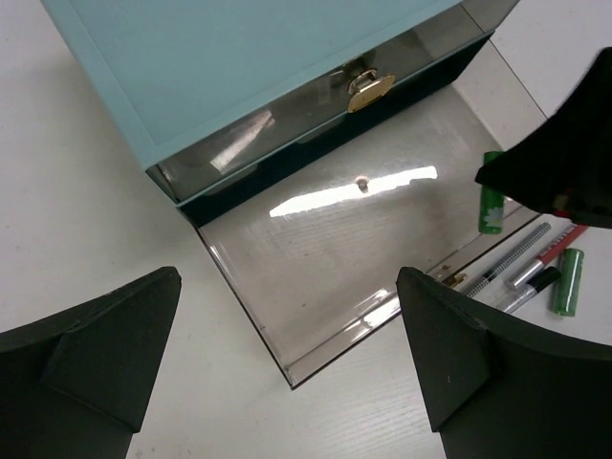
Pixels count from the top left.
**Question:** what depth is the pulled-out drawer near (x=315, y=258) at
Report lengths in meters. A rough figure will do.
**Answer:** About 0.37 meters from the camera.

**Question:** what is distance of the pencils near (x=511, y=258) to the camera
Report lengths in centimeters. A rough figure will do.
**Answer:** Estimated at 38 centimeters.

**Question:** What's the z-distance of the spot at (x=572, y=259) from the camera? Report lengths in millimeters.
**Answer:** Close to 375 millimeters.

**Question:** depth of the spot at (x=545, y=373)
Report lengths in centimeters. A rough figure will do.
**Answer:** Approximately 6 centimeters.

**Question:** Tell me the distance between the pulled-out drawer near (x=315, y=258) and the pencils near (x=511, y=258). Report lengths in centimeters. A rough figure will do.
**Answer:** Best guess: 20 centimeters.

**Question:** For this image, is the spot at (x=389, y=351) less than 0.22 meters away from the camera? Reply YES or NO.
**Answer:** NO

